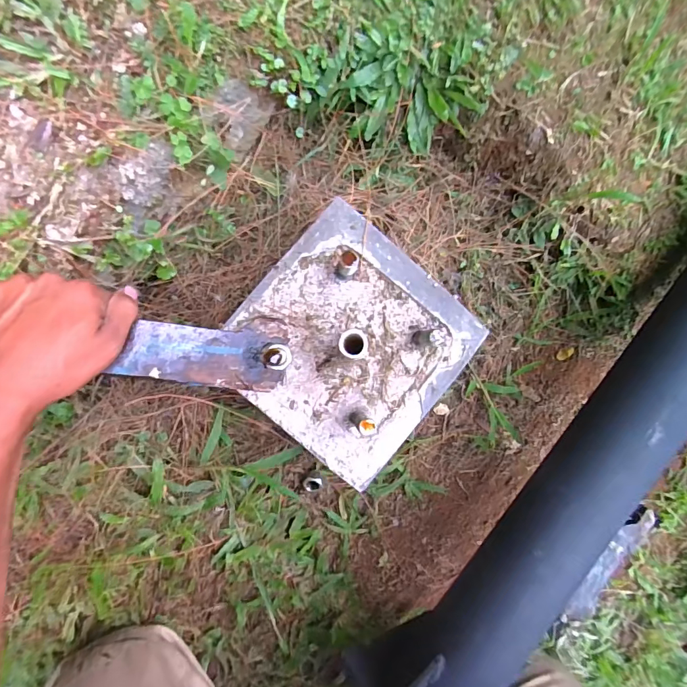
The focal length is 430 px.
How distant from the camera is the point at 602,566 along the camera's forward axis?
1.899ft

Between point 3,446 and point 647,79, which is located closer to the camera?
point 3,446

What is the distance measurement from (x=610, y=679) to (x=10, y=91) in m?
0.924

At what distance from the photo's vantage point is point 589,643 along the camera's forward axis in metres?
0.564

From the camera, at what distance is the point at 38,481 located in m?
0.429

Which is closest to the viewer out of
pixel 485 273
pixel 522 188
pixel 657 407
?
pixel 657 407

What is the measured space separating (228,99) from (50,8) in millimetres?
142

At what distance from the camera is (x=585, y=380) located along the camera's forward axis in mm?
575

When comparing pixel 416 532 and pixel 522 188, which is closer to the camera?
pixel 522 188

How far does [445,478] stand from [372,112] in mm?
444

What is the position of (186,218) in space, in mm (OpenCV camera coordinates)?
(-182, -146, 500)

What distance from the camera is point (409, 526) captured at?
55.6cm

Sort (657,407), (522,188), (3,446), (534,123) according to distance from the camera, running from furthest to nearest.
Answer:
(522,188), (534,123), (657,407), (3,446)

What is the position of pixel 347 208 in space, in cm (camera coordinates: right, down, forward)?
(0.3, -12.9, 41.3)

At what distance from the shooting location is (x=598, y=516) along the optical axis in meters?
0.412

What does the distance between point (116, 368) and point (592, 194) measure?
20.00 inches

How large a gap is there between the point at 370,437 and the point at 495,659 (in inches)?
9.45

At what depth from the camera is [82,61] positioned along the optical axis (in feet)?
1.166

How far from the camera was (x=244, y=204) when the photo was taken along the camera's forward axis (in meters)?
0.508

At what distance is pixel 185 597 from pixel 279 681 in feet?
0.530

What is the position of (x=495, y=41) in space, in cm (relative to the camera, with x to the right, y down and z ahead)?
(14.6, -29.1, 41.4)

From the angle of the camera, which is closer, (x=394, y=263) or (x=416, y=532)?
(x=394, y=263)

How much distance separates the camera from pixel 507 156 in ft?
1.583
